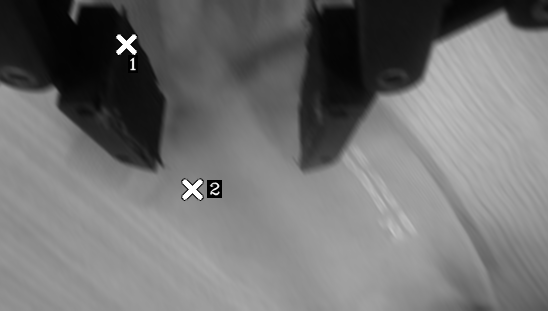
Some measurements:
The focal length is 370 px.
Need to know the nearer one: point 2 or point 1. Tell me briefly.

Of point 1 and point 2, the one nearer the lens is point 1.

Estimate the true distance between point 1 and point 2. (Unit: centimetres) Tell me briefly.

A string stretched from point 1 to point 2 would measure 5 cm.

